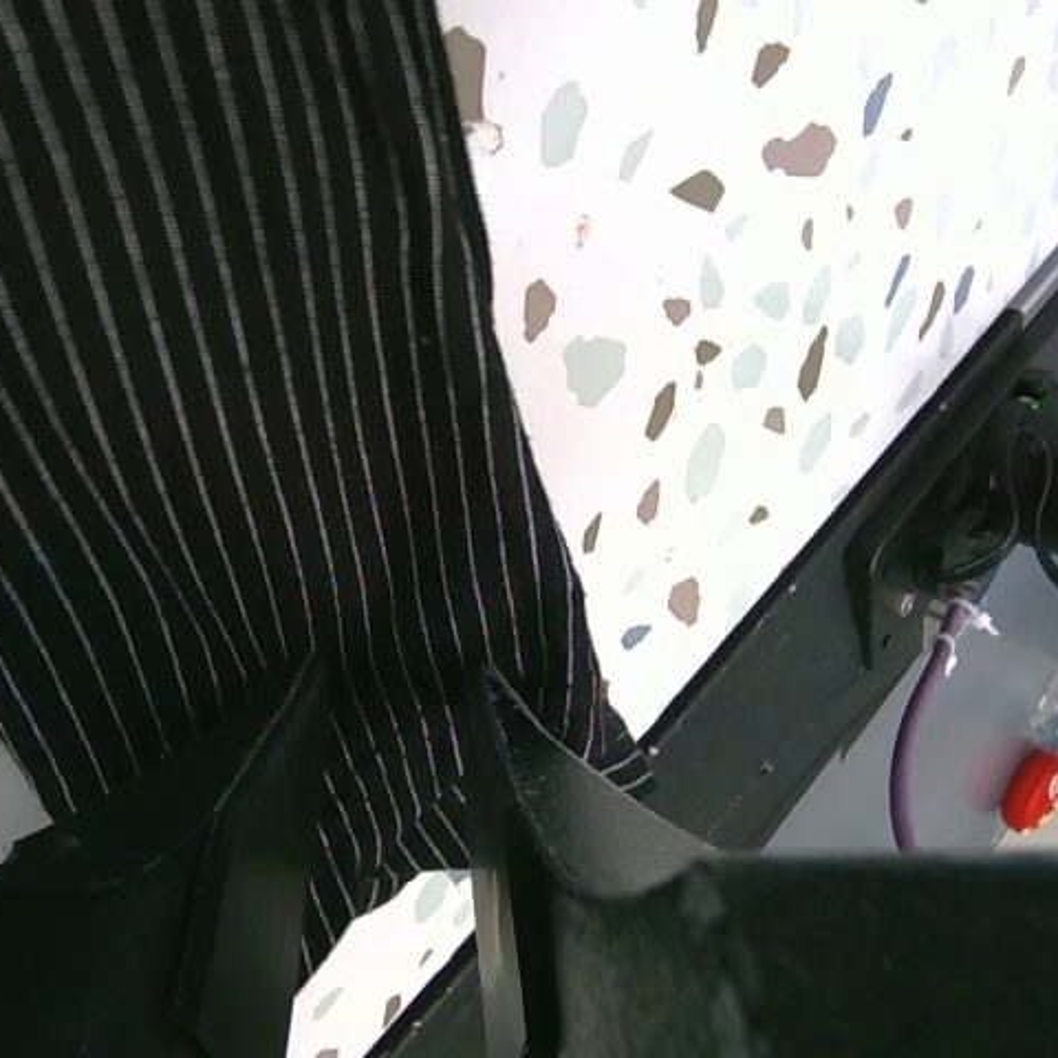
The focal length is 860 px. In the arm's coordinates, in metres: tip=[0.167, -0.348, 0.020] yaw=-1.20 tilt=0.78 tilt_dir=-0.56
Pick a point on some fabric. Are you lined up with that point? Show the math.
Fabric: pixel (109, 285)
Where the gripper would land, going straight down: (374, 665)
Offset right in the image ≈ -0.037 m
Offset up in the image ≈ 0.068 m
Image right, in the arm's axes = (cos(yaw), sin(yaw)) = (cos(-1.20), sin(-1.20)) = (0.362, -0.932)
Image up, in the arm's axes = (-sin(yaw), cos(yaw)) = (0.932, 0.362)
Move = offset right * image right + offset up * image up = -0.037 * (0.362, -0.932) + 0.068 * (0.932, 0.362) = (0.050, 0.059) m
Target = tip + move = (0.167, -0.348) + (0.050, 0.059) = (0.217, -0.289) m
Distance to move = sqrt(0.050^2 + 0.059^2) = 0.077 m
Lined up (within 0.02 m)? 0.077 >= 0.02, so no
